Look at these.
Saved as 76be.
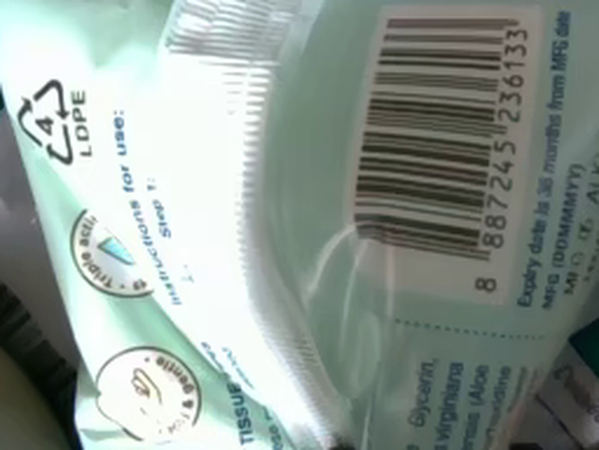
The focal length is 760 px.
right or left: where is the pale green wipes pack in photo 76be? Right
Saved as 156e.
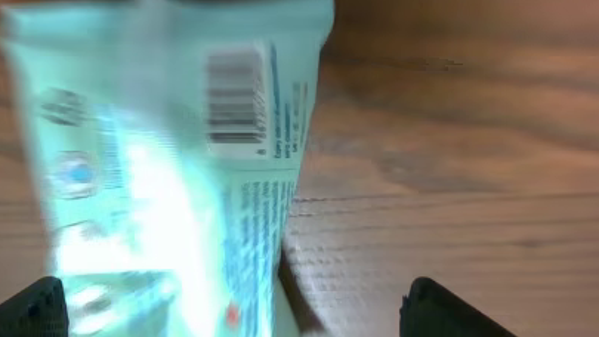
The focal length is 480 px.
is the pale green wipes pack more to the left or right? Left
